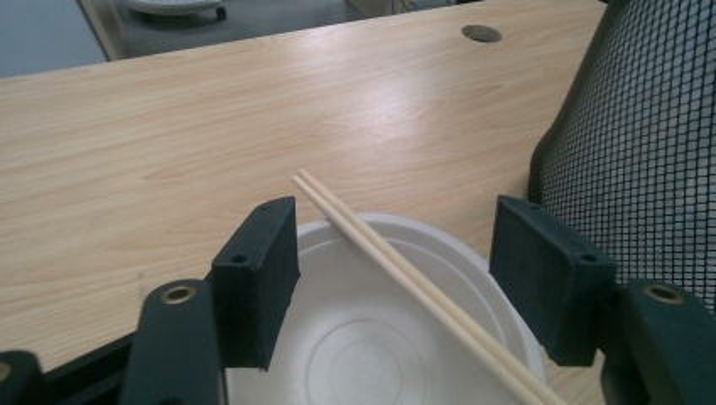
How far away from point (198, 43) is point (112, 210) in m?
1.618

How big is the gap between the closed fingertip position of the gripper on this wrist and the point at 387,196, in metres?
0.147

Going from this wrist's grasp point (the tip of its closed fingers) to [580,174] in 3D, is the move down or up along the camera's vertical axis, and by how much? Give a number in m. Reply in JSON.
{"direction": "up", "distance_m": 0.023}

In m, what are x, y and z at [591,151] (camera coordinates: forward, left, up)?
(0.191, -0.123, 0.027)

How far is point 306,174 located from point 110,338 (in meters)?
0.130

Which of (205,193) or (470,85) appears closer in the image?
(205,193)

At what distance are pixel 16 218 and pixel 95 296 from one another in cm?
8.9

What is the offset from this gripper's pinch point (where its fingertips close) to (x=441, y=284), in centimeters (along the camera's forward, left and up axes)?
(6.9, -3.2, -3.3)

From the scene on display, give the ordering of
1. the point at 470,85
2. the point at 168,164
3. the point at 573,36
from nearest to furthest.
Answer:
the point at 168,164 → the point at 470,85 → the point at 573,36

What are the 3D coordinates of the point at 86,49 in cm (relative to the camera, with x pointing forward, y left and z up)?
(119.7, 89.5, 50.5)

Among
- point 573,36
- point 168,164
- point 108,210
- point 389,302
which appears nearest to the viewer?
point 389,302

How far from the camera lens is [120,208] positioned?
0.788 ft

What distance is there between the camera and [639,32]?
15.8 cm

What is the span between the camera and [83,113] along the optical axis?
30.3 cm

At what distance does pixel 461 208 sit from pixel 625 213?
9.9 cm

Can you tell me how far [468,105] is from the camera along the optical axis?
34.2 cm

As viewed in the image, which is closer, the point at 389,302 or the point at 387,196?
the point at 389,302

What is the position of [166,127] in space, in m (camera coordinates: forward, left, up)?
(0.298, 0.157, 0.062)

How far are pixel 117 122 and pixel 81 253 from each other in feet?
0.432

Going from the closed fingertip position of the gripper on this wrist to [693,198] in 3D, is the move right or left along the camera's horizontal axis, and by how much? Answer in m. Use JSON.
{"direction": "right", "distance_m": 0.127}

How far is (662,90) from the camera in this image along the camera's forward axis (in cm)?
15.2

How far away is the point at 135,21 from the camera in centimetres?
168.2

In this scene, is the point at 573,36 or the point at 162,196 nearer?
the point at 162,196

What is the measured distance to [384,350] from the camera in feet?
0.619

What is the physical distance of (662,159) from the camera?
0.156m

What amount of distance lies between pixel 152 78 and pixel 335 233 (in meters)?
0.277

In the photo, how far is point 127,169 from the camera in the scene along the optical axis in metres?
0.264
